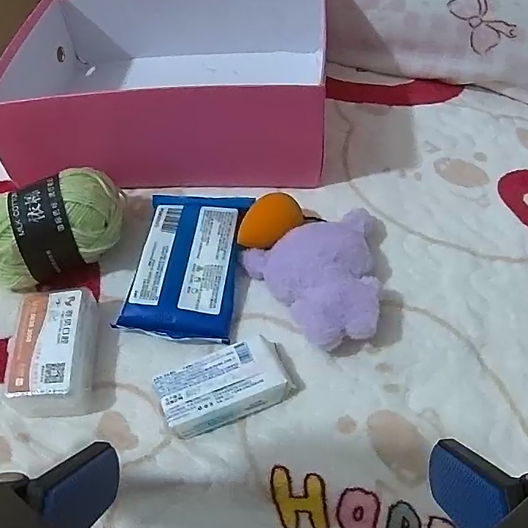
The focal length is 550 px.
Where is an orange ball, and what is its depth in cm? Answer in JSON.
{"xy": [277, 213], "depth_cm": 38.9}
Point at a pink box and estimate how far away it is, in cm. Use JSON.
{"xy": [224, 68], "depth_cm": 52.3}
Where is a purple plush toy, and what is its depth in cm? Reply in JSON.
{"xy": [318, 269], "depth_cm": 35.7}
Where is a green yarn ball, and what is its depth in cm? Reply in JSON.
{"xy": [94, 203], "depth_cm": 37.1}
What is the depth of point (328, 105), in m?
0.488
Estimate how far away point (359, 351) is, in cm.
35.8
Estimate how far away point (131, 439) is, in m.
0.333
